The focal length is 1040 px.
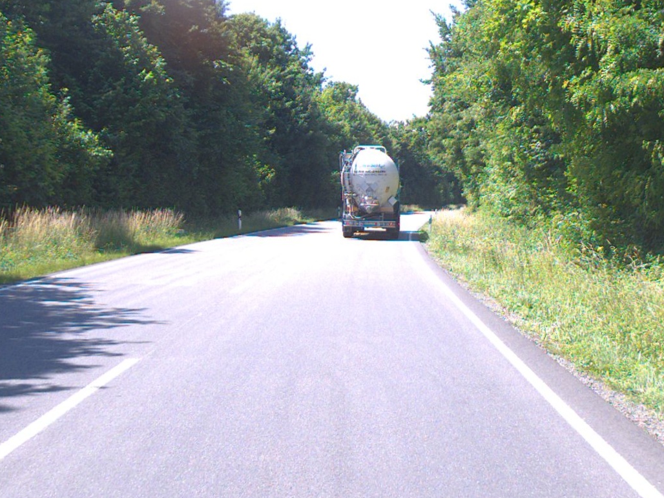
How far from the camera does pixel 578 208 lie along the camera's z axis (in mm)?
28578

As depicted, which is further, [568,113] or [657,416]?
[568,113]

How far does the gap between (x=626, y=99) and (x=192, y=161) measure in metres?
33.7

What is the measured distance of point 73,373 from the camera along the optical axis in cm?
959

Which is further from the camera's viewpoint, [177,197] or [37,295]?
[177,197]

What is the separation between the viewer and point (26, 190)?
32461mm

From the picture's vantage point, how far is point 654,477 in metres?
5.92

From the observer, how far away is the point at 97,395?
27.8ft

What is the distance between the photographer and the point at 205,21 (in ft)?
185

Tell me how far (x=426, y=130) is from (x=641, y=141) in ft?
179

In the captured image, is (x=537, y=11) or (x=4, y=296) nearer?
(x=4, y=296)

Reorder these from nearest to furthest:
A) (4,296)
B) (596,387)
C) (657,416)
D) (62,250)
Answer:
(657,416) → (596,387) → (4,296) → (62,250)

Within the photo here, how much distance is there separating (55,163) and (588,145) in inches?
712

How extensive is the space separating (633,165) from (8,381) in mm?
15642

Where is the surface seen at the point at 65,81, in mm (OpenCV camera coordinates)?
(-10718, -6419, 42349)

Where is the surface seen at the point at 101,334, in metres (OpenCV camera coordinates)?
(-2.71, 0.95, 12.45)

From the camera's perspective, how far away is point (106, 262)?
87.3 ft

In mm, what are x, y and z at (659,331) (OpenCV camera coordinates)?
(3853, 922, 12156)

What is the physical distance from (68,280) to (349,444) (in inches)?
565

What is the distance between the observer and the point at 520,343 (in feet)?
38.4

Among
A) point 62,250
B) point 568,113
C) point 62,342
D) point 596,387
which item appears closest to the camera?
point 596,387

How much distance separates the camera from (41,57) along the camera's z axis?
39.3 meters

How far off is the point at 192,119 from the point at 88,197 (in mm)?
16658
